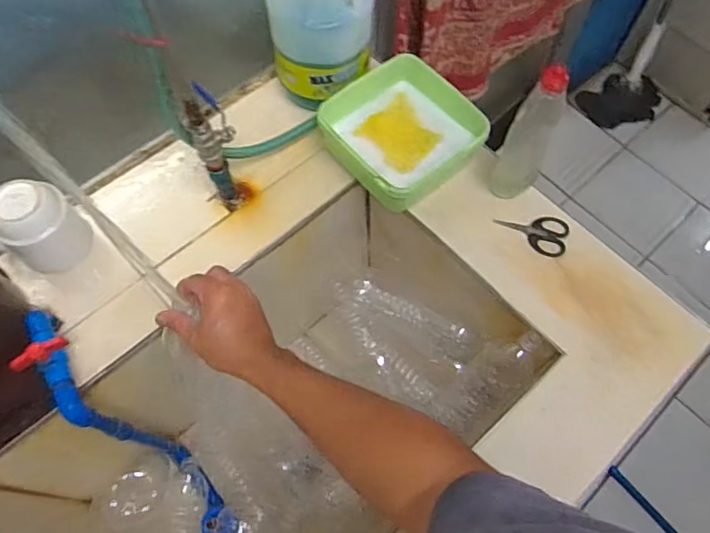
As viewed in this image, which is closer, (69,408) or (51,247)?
(69,408)

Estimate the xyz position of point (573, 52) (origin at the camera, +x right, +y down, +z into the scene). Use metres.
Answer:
(0.795, -0.777, 2.012)

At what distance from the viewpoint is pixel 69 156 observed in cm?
88.6

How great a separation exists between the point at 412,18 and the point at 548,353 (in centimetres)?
73.1

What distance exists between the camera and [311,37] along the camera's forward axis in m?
0.793

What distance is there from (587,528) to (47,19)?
0.730 m

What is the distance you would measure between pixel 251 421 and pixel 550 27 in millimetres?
1510

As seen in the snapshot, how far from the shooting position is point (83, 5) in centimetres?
65.7

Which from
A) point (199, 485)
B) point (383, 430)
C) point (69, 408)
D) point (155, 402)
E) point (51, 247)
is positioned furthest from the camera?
point (199, 485)

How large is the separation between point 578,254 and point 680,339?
180mm

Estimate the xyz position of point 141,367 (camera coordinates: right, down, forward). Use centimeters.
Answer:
(-34.2, 16.3, 88.9)

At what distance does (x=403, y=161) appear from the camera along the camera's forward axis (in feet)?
2.788

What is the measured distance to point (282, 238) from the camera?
0.844m

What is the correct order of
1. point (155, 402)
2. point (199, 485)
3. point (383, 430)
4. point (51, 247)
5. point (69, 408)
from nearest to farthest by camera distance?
point (383, 430) < point (69, 408) < point (51, 247) < point (155, 402) < point (199, 485)

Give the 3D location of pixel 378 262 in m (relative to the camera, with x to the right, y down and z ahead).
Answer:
(0.049, -0.007, 1.111)

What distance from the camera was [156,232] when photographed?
831 mm

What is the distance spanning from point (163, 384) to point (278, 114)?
1.575 feet

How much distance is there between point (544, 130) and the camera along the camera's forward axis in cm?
76.3

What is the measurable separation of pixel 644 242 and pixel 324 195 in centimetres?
190.8

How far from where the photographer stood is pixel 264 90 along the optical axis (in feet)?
3.069

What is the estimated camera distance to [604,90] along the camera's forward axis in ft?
7.574

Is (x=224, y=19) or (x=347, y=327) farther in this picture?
(x=347, y=327)

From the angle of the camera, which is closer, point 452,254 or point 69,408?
point 69,408
